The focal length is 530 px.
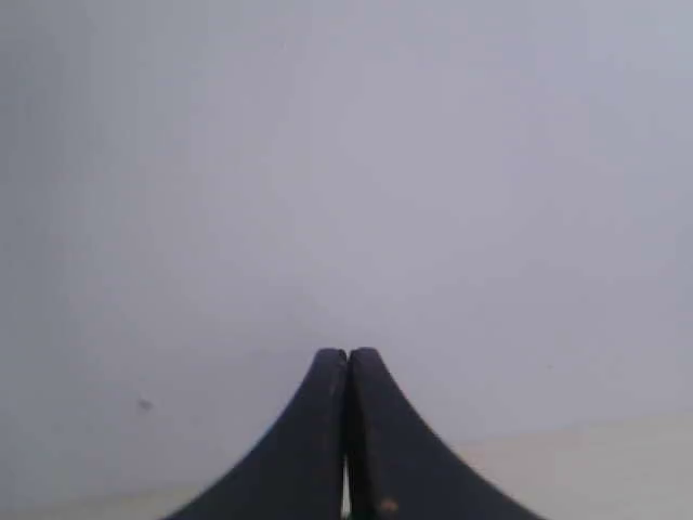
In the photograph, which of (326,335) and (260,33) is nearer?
(260,33)

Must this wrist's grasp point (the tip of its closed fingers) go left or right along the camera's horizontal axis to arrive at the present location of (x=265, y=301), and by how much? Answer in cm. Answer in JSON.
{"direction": "left", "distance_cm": 10.1}

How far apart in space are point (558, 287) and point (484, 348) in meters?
0.11

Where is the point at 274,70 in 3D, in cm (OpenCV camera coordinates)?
(-8.3, -19.9, 63.2)

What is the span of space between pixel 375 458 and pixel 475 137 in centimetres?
57.8

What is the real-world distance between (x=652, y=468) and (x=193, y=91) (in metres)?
0.65

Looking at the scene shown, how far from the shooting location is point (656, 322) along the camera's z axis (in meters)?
0.62

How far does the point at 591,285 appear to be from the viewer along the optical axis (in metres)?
0.63

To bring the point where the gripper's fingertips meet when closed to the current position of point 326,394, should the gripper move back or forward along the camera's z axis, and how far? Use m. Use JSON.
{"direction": "back", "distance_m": 0.027}

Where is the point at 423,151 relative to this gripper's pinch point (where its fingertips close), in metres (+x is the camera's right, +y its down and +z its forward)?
(0.093, -0.135, 0.505)

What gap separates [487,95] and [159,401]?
1.901ft

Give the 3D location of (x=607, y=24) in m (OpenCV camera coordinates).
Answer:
(0.282, -0.230, 0.577)

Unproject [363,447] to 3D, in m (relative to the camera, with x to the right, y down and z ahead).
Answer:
(0.003, 0.033, 0.084)

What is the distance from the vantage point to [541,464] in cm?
59.0

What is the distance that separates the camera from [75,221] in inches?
27.53

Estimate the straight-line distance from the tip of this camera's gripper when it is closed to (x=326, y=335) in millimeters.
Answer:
570

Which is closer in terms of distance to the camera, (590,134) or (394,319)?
(590,134)

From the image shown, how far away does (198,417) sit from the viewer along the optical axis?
2.399 ft

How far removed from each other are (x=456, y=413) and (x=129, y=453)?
1.498ft

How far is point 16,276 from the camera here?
72.6cm

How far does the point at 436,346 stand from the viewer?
2.183 feet

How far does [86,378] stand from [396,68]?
0.58m

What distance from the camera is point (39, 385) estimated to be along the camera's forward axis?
0.75m

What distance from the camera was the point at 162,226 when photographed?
0.69 metres
